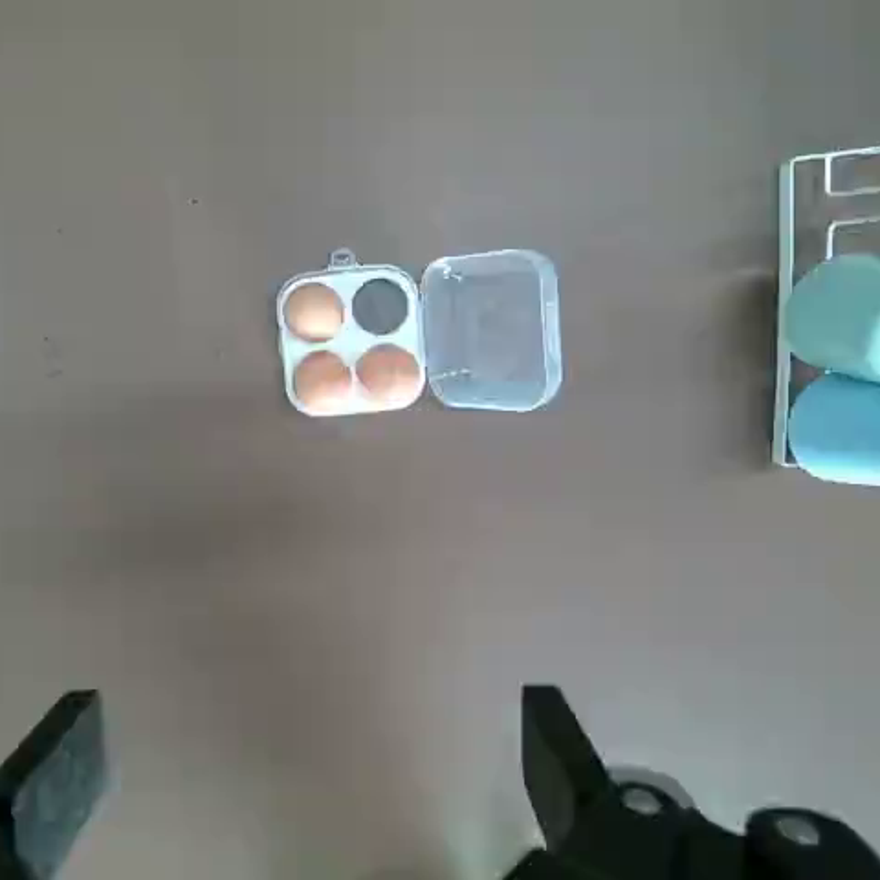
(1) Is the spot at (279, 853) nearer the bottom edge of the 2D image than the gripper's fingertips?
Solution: Yes.
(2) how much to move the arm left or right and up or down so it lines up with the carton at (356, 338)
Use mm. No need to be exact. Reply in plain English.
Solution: To aim the arm at the carton, jog it 6 mm to the right and 88 mm up.
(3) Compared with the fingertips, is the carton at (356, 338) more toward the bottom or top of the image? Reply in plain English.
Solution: The carton at (356, 338) is nearer the top of the image than the fingertips.
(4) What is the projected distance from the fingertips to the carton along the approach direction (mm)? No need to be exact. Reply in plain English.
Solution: Looking down the gripper's axis, the fingertips are behind the carton by 371 mm.
